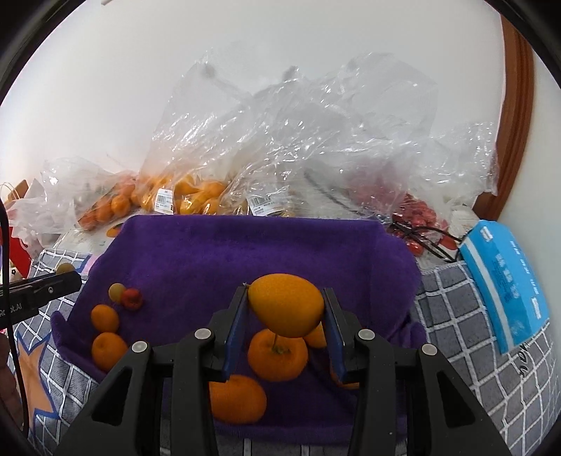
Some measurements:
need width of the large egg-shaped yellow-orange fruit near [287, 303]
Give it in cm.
Something like 3.7 centimeters.
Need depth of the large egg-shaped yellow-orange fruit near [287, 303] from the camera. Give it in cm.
It's roughly 9.7 centimeters from the lens.
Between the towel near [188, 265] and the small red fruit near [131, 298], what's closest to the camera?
Looks like the small red fruit.
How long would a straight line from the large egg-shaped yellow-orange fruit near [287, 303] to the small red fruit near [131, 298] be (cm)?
I get 17.5 centimeters.
